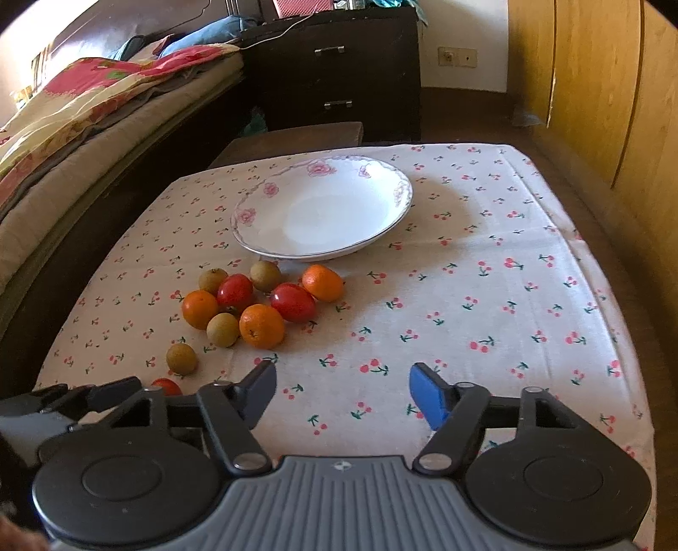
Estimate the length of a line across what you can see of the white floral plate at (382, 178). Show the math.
True span ≈ 17.8 cm
Edges: (232, 226), (413, 190)
Span in pixels = √((413 − 232)² + (226 − 190)²) = 185 px
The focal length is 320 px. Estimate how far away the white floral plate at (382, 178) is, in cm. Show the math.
Distance from the camera = focal length × true span / span in pixels = 320 × 17.8 / 185 = 30.8 cm
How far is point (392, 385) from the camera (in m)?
0.20
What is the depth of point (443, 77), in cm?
104.3
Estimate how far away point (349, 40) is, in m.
0.72
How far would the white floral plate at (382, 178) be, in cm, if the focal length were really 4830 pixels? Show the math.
Distance from the camera = focal length × true span / span in pixels = 4830 × 17.8 / 185 = 464.7 cm
